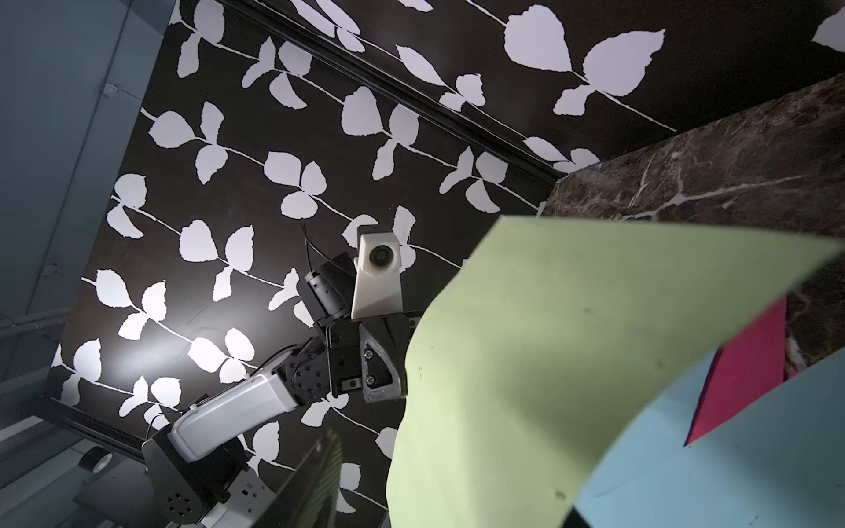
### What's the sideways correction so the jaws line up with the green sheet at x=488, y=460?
Estimate: 2.2 cm to the right.

